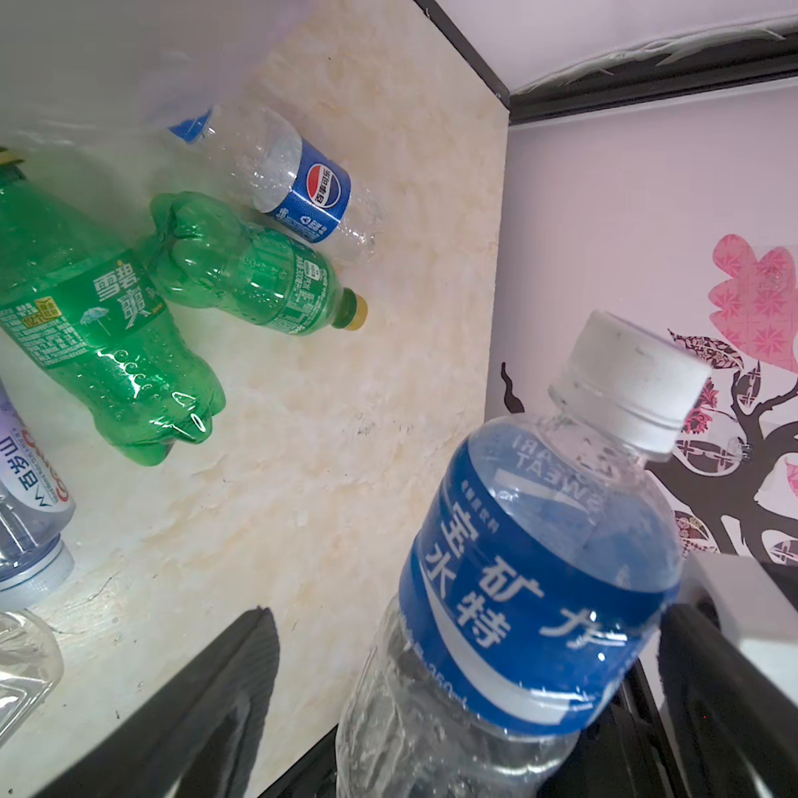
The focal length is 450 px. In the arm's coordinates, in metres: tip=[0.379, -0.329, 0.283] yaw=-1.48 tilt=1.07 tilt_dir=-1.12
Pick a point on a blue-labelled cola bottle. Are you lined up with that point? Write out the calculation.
Blue-labelled cola bottle: at (296, 181)
Where the gripper would land, going straight down: (42, 464)
Error right in the picture ≈ 0.138 m
Error up in the picture ≈ 0.142 m
Picture right, in the arm's axes = (cos(yaw), sin(yaw)) = (cos(-1.48), sin(-1.48)) = (0.091, -0.996)
Picture up, in the arm's axes = (-sin(yaw), cos(yaw)) = (0.996, 0.091)
Move = error right × picture right + error up × picture up = 0.138 × (0.091, -0.996) + 0.142 × (0.996, 0.091) = (0.154, -0.125) m
Target = tip + move = (0.379, -0.329) + (0.154, -0.125) = (0.533, -0.454) m
Distance to move = √(0.154² + (-0.125)²) = 0.198 m
Lined up (within 0.02 m)? 0.198 ≥ 0.02, so no
